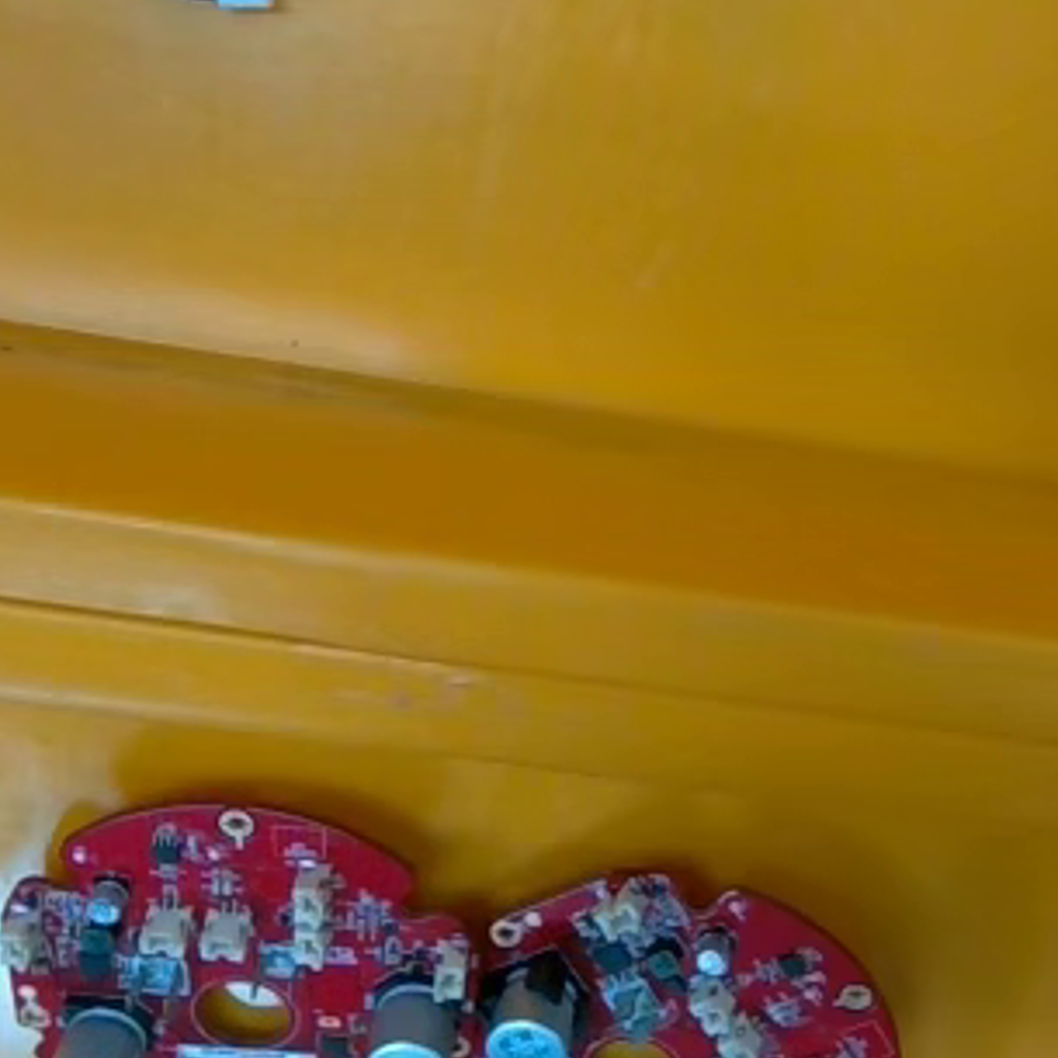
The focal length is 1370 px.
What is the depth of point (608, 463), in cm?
22.0
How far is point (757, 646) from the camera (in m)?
0.179
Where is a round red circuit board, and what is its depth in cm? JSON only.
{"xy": [220, 938], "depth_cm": 25.1}
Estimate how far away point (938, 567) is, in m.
0.201
